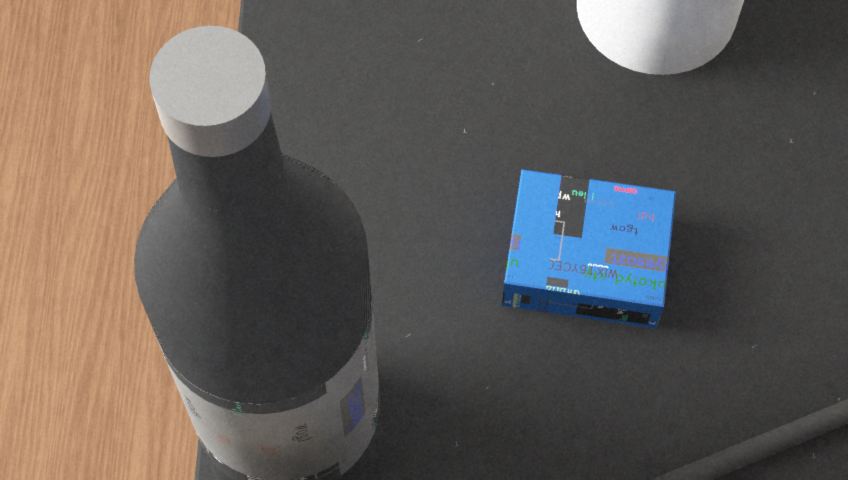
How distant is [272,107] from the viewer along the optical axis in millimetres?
752

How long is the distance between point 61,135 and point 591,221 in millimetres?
1233

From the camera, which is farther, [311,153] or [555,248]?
[311,153]

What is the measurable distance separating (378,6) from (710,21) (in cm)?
16.2

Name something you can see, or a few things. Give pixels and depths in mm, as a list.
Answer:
- bottle (256, 278): 476 mm

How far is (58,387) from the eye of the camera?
1.695 metres

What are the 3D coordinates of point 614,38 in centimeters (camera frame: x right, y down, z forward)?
(8.9, -9.5, 74.6)

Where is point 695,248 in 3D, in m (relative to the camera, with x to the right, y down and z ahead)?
(0.123, 0.004, 0.722)

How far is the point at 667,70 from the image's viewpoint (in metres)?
0.756

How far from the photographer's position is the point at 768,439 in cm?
67.4

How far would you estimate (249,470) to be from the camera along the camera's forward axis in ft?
1.996

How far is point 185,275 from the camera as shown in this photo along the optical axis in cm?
48.1

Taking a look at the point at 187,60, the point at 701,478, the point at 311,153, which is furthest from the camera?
the point at 311,153

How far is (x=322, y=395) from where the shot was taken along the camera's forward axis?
0.545 metres

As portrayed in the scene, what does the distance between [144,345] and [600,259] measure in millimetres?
1098

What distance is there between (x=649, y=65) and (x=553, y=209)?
0.330 ft

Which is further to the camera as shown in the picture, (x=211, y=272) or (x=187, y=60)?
(x=211, y=272)

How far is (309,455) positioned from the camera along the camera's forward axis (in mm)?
593
